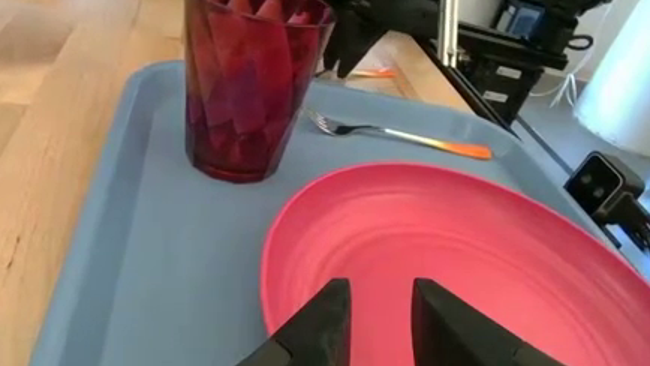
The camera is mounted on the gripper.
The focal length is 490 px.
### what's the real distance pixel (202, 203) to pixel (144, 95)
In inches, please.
4.0 in

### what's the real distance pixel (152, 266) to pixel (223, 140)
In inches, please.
3.7 in

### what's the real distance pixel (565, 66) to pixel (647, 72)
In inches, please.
104.3 in

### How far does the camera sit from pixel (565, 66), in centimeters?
89.3 cm

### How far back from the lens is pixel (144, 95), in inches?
13.9 in

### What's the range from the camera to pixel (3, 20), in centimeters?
44.1 cm

